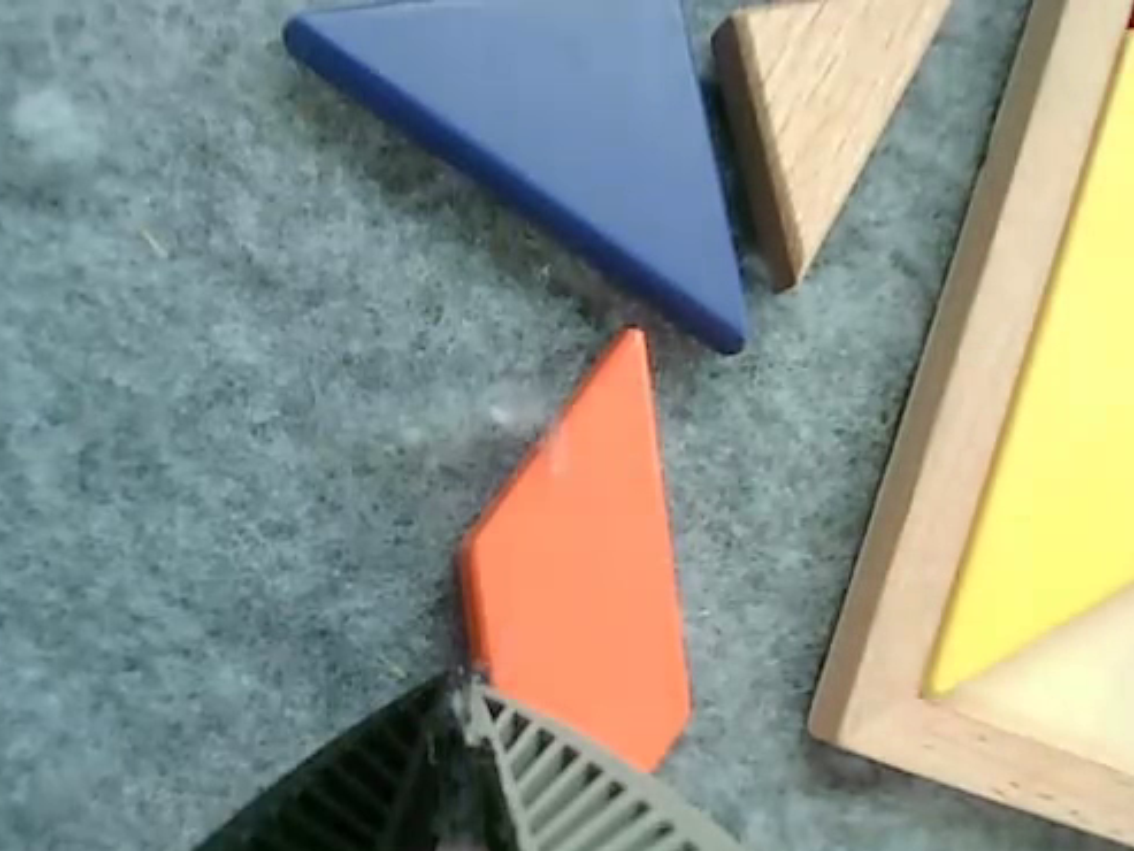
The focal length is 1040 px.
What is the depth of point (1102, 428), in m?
0.138
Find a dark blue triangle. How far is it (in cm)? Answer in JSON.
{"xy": [553, 116], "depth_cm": 11.9}
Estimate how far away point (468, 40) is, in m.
0.116
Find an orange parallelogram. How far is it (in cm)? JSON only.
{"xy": [580, 564], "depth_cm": 12.2}
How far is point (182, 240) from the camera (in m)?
0.118
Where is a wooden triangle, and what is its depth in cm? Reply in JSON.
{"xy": [817, 104], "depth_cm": 12.6}
